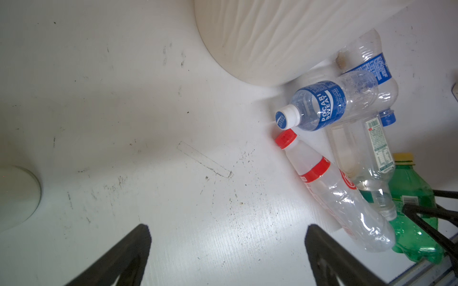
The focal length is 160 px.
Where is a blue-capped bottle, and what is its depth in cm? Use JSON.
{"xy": [326, 101], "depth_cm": 21.1}
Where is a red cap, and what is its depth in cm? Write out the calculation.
Position in the image: (287, 136)
Endpoints: (278, 145), (293, 131)
Size in pixels = √((293 - 278)² + (145 - 131)²) = 21 px
True size ≈ 2.9 cm
Distance = focal length · true size / size in pixels = 160 · 2.9 / 21 = 22.1 cm
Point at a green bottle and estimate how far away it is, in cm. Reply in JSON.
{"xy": [411, 191], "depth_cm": 25.7}
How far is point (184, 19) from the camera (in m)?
0.242
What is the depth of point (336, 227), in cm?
27.0
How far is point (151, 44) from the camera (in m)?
0.226
